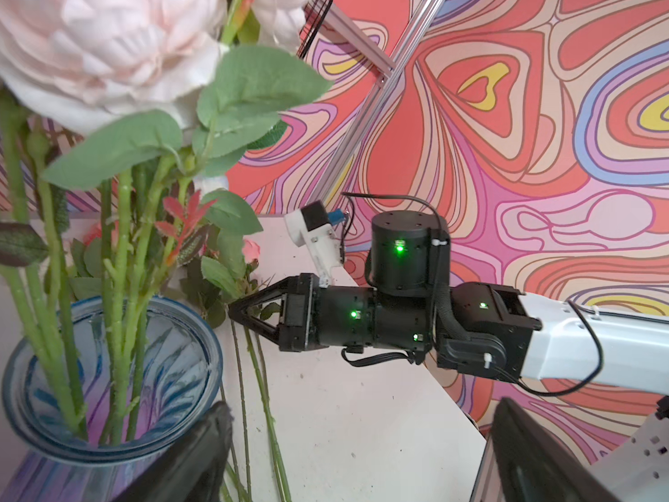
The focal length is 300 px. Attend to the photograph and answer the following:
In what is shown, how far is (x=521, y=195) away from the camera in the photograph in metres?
0.609

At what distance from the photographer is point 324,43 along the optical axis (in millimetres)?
624

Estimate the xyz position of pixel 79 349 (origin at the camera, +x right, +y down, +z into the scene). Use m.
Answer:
(-0.154, 0.056, 0.199)

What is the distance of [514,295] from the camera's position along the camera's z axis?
28.6 cm

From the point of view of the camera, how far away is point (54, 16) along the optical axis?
82 millimetres

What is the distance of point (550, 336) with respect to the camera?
241 mm

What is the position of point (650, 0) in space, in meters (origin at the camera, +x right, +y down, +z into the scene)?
(0.543, -0.402, 0.465)

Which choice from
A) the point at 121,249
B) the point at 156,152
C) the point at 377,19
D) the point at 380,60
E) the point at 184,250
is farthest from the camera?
the point at 380,60

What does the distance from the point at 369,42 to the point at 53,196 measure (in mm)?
682

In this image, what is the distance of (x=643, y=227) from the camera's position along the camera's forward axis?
19.43 inches

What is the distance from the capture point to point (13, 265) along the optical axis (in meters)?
0.137

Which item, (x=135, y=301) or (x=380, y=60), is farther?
(x=380, y=60)

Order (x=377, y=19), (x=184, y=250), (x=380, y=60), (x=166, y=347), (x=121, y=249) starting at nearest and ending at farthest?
(x=121, y=249) → (x=184, y=250) → (x=166, y=347) → (x=377, y=19) → (x=380, y=60)

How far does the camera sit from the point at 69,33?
0.273 feet

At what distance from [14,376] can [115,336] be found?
0.143 ft

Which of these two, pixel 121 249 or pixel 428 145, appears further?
pixel 428 145

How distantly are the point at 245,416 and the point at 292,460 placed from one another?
8.4 centimetres

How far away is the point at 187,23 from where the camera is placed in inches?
3.73

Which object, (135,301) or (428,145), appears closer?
(135,301)

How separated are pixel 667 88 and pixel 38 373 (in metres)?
0.837

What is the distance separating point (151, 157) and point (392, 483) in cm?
52.3

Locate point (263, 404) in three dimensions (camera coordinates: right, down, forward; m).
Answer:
(-0.099, 0.206, 0.447)

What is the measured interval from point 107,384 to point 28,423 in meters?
0.066
